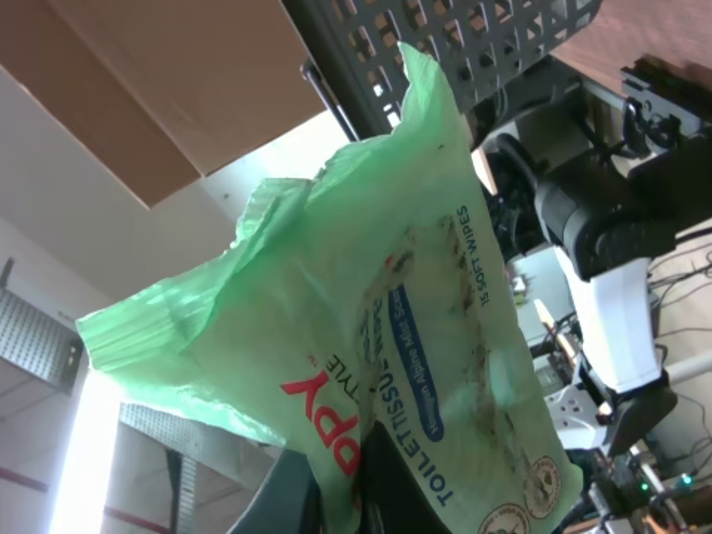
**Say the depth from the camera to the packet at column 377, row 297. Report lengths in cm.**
Approximately 8.7 cm.

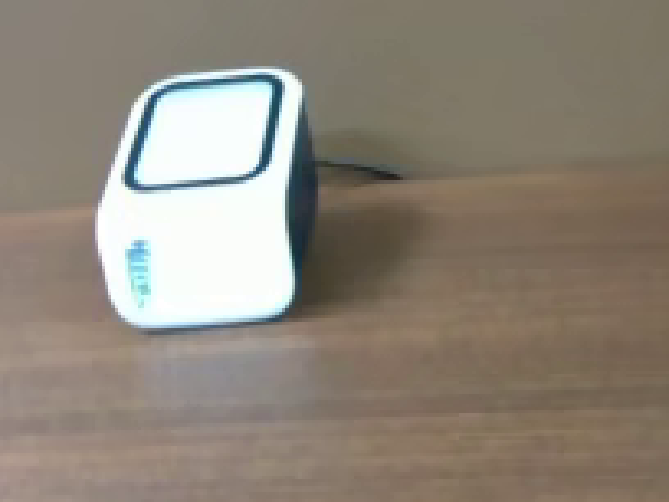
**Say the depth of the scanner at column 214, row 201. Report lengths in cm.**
Approximately 50.9 cm.

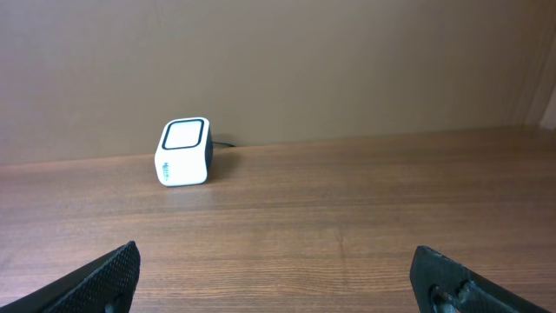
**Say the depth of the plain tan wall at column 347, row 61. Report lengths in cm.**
Approximately 55.6 cm.

